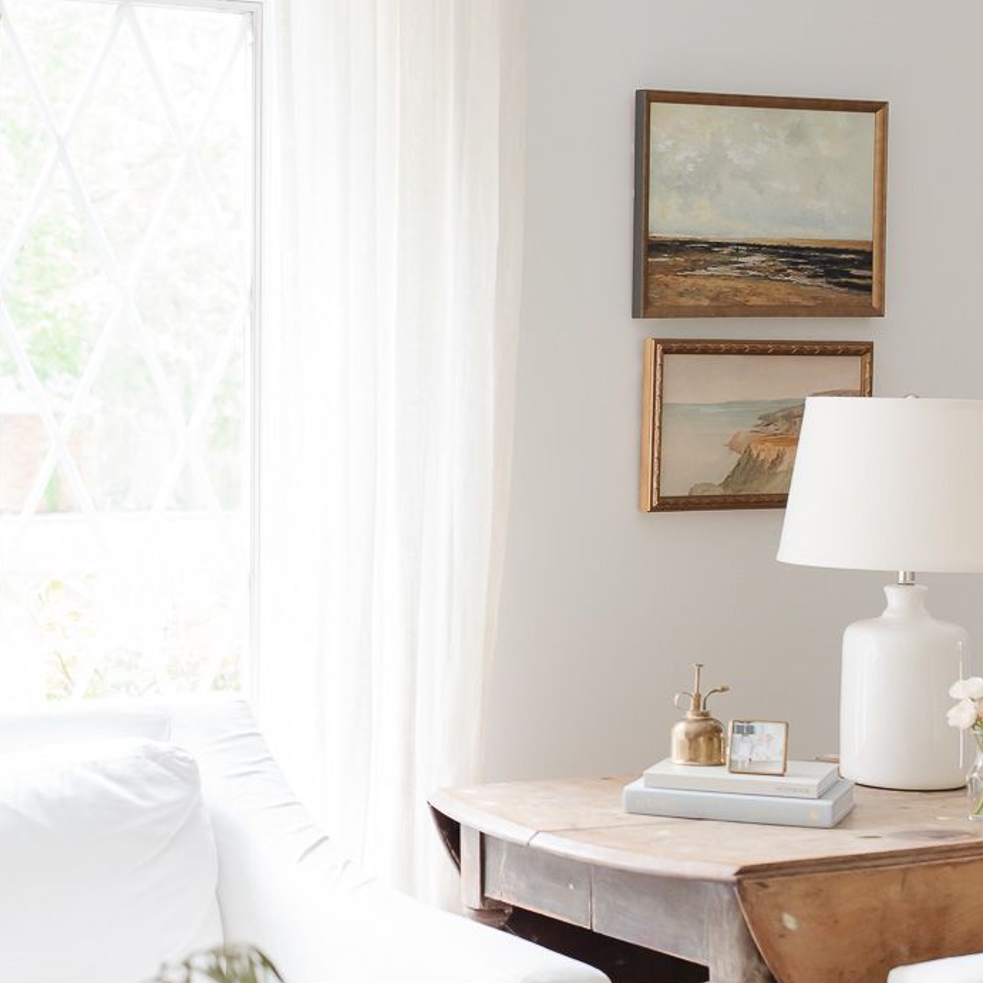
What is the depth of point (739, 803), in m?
3.11
